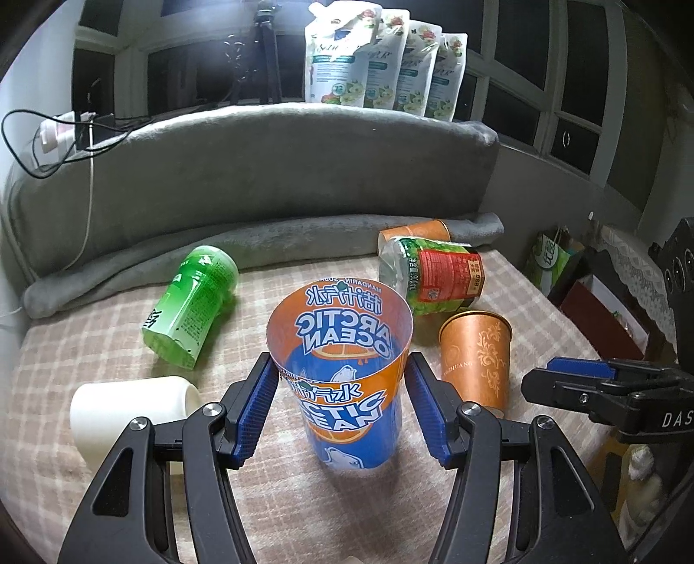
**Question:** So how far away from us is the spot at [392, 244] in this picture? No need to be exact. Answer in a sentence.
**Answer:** Relative to the camera, the spot at [392, 244] sits at a depth of 266 mm.

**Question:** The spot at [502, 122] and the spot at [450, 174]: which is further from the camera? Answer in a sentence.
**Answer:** Out of the spot at [502, 122] and the spot at [450, 174], the one further from the camera is the spot at [502, 122].

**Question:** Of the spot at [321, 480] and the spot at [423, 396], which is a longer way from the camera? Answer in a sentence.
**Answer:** Of the spot at [321, 480] and the spot at [423, 396], the camera is farther from the spot at [321, 480].

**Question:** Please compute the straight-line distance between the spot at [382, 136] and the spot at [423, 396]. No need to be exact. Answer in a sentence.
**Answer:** The vector from the spot at [382, 136] to the spot at [423, 396] has a length of 329 mm.

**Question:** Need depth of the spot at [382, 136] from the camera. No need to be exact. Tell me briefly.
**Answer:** The spot at [382, 136] sits 312 mm from the camera.

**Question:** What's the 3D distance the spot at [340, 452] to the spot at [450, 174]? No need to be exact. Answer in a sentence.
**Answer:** Measured point to point, the spot at [340, 452] and the spot at [450, 174] are 416 mm apart.

